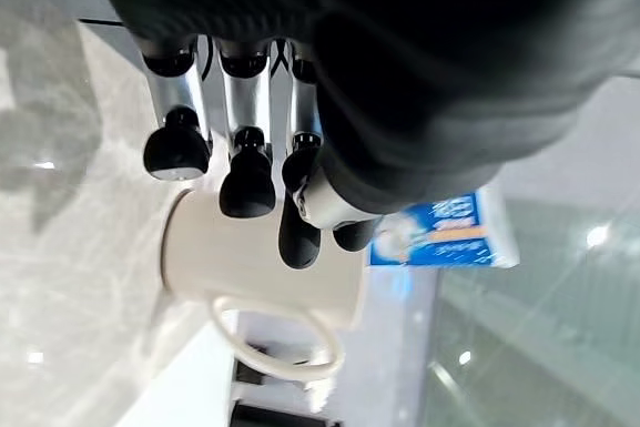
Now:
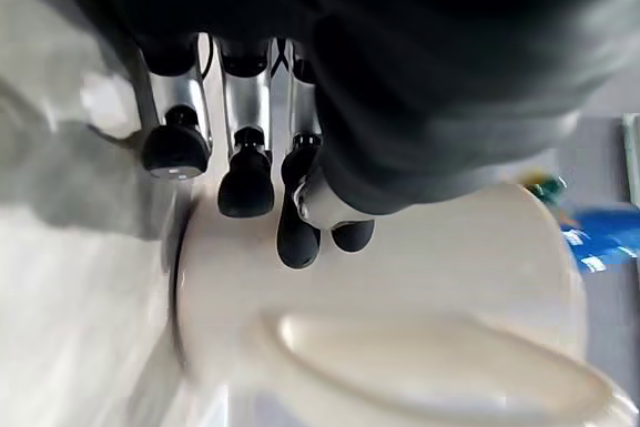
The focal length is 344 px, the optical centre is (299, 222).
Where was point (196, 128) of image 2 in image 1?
on the gripper
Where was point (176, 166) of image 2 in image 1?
on the gripper
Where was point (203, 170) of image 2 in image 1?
on the gripper
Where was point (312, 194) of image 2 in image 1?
on the gripper
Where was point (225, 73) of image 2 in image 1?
on the gripper
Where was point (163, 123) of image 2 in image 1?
on the gripper
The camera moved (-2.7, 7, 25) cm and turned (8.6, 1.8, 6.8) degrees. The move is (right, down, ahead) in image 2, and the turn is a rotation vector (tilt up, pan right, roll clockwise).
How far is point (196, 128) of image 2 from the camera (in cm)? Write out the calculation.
Match in image 1: it moves with the camera, so can't triangulate
Estimated depth ≈ 12.8 cm
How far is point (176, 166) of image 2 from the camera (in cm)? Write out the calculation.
Match in image 1: it moves with the camera, so can't triangulate
Estimated depth ≈ 11.9 cm
